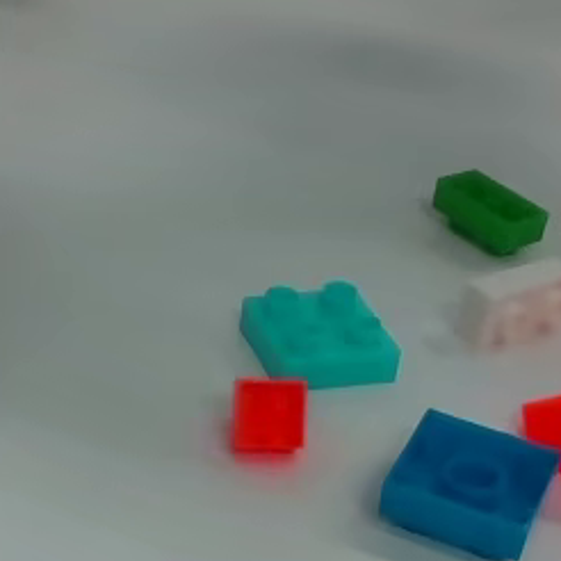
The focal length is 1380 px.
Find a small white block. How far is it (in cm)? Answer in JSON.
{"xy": [518, 304], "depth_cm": 36.1}
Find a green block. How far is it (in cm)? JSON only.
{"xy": [484, 208], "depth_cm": 40.0}
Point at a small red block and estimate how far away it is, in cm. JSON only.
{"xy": [265, 402], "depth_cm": 31.6}
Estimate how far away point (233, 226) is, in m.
0.407
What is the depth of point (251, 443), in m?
0.316
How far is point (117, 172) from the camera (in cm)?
42.9
